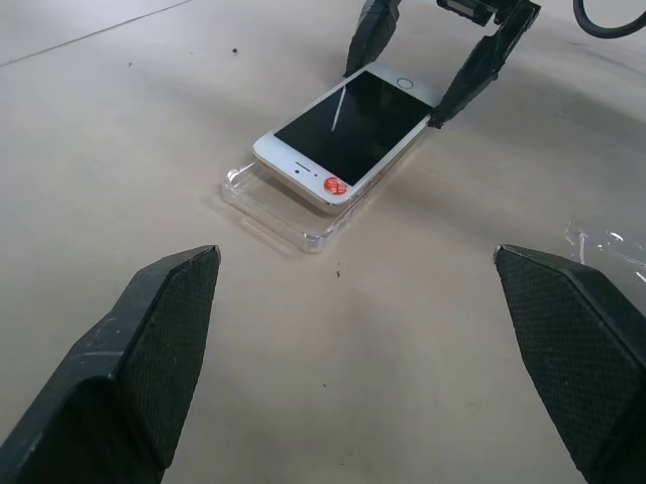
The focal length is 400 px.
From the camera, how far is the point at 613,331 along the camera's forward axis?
0.201 feet

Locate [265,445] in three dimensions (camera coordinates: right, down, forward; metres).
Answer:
(-0.018, 0.062, 0.122)

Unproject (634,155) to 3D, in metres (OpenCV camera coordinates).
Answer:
(0.200, -0.057, 0.253)

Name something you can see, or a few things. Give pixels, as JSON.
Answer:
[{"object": "clear plastic phone case", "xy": [264, 202]}]

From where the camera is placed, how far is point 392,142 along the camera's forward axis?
20.7cm

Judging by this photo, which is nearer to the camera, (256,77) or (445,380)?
(445,380)

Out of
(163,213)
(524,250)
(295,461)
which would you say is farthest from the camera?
(163,213)

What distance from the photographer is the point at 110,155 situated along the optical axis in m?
0.192

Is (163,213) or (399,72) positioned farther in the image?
(399,72)

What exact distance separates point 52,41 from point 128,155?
12.7cm

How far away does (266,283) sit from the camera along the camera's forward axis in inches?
6.34

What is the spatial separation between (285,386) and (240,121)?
0.483ft

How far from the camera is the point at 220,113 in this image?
0.726 ft

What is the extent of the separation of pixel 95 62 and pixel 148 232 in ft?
0.472

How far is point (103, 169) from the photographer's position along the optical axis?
7.32 inches

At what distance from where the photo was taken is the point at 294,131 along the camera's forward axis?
0.200 meters

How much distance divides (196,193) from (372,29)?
15.0 centimetres

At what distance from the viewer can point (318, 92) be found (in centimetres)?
24.9
